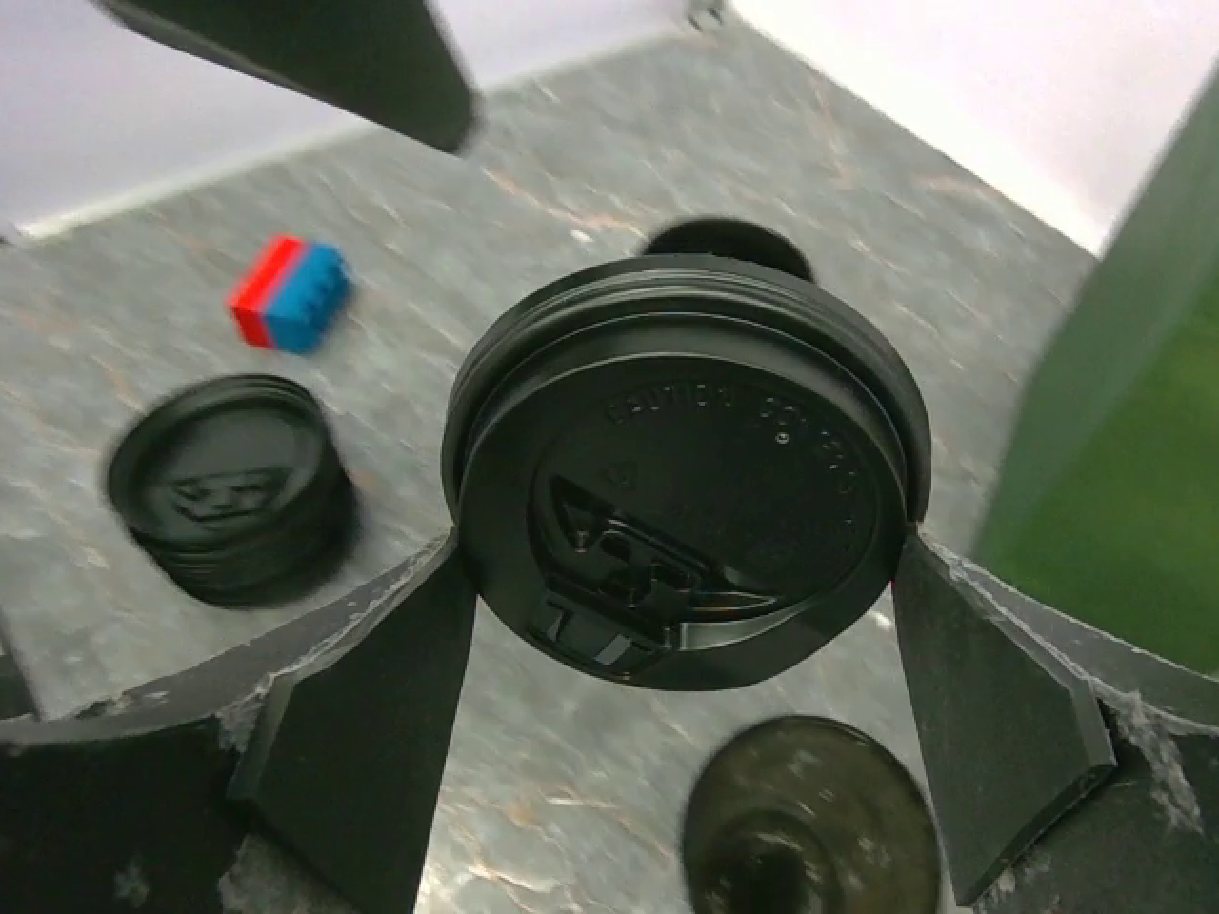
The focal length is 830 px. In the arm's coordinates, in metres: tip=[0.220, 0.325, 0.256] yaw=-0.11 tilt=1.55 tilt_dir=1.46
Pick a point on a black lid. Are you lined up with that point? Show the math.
Black lid: pixel (229, 480)
Spot straight below the gripper: (684, 552)
Gap right in the picture ~ -0.181 m
Gap up in the picture ~ 0.133 m
Picture right, in the arm's axes = (cos(yaw), sin(yaw)) = (cos(-0.11), sin(-0.11)) = (0.994, -0.110)
Picture up, in the arm's axes = (-sin(yaw), cos(yaw)) = (0.110, 0.994)
Move = gap right * picture right + gap up * picture up = -0.181 * (0.994, -0.110) + 0.133 * (0.110, 0.994) = (-0.165, 0.152) m
Goal = tip + move = (0.220, 0.325) + (-0.165, 0.152) = (0.055, 0.477) m
Distance to move = sqrt((-0.165)**2 + 0.152**2) = 0.224 m
Lined up (within 0.02 m)? 0.224 >= 0.02, so no
